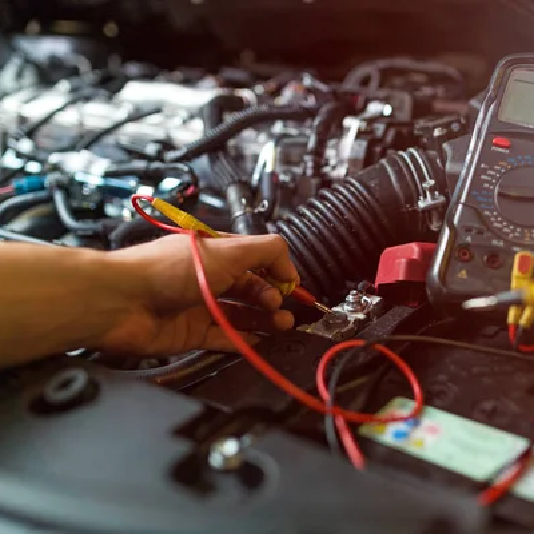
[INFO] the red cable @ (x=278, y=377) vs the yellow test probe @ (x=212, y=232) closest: The red cable
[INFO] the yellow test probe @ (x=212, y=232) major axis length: 16 centimetres
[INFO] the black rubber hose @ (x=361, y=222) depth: 89 centimetres
